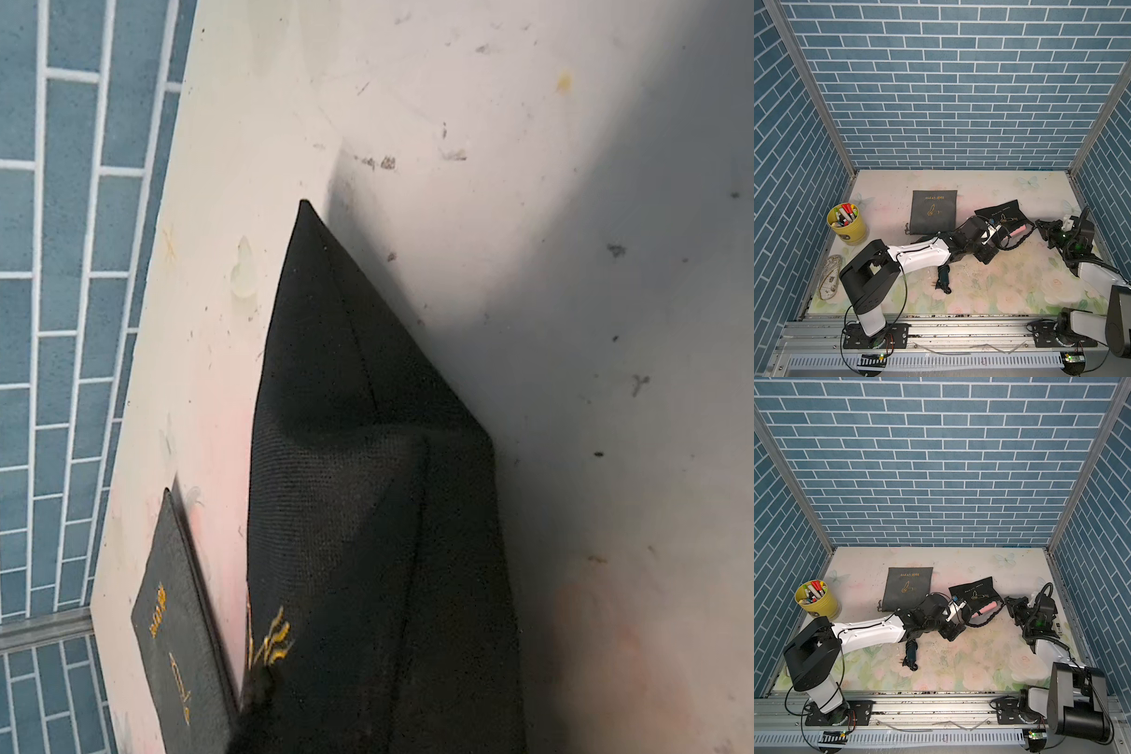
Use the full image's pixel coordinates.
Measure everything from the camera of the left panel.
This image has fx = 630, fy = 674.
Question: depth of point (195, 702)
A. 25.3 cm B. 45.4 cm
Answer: B. 45.4 cm

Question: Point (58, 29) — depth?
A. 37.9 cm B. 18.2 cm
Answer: A. 37.9 cm

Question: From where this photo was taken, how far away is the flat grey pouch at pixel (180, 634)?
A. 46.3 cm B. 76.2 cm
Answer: A. 46.3 cm

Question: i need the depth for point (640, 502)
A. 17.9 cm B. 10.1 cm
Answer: A. 17.9 cm

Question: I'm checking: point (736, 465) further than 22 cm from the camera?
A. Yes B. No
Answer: B. No

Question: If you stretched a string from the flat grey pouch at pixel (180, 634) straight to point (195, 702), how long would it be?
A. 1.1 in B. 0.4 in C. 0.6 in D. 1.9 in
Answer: D. 1.9 in

